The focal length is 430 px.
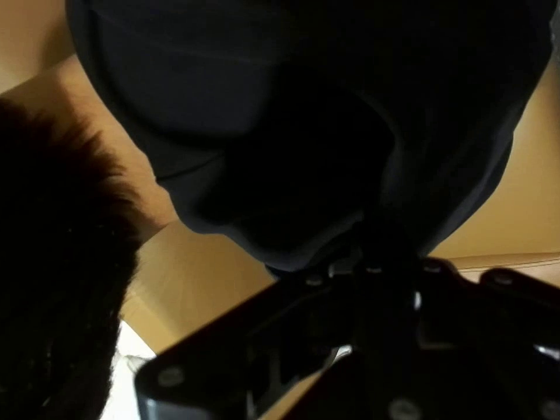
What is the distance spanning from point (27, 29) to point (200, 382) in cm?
69.7

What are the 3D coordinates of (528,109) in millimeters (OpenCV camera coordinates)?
(427, -173, 714)

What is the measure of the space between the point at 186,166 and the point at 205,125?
0.88 inches

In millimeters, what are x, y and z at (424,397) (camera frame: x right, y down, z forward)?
(24, 32, 71)

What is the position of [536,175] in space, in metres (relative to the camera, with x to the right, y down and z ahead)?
(0.470, -0.064, 0.762)

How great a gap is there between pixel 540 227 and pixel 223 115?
0.826 m

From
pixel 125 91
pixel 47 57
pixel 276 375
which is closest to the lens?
pixel 276 375

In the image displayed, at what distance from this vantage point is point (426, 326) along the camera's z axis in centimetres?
11.7

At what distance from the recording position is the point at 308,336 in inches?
4.80

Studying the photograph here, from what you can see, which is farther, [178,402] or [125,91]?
[125,91]

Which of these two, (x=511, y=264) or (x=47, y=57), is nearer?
(x=47, y=57)

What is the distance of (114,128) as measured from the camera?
21.1cm

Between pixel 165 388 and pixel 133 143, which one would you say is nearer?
pixel 165 388

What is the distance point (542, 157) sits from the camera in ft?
2.428

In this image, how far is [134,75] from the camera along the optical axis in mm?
193

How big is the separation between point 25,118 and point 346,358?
0.167 m

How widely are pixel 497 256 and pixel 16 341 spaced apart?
3.086ft

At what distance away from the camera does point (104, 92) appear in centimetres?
19.9

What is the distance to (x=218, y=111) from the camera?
193 millimetres

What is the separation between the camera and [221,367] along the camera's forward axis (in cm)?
8.9

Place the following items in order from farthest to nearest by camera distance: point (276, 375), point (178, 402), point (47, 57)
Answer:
point (47, 57), point (276, 375), point (178, 402)

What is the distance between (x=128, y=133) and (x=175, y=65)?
1.74 inches

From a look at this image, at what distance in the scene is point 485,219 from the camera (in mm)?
861
